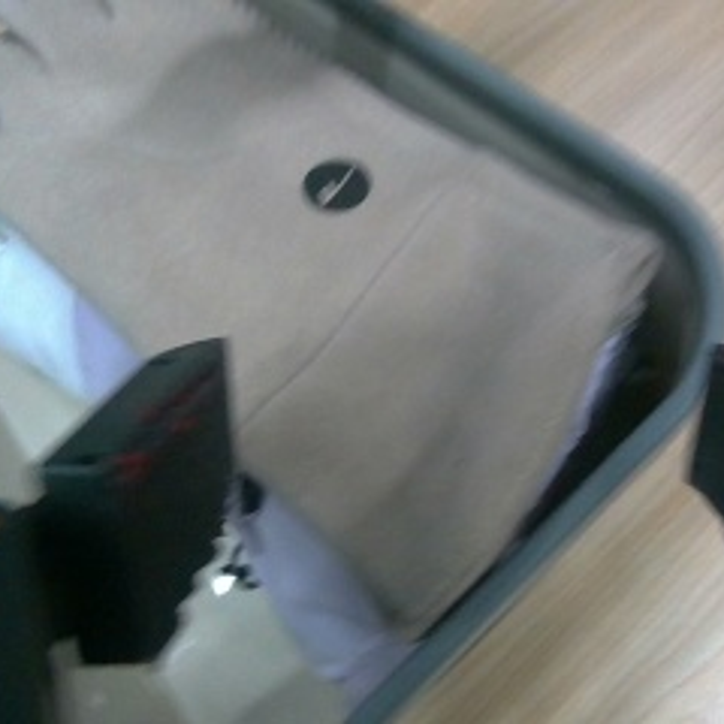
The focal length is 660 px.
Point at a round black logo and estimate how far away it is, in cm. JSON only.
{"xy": [336, 185], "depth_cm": 14.6}
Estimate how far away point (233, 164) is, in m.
0.147
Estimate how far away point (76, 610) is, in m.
0.067
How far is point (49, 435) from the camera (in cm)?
25.2
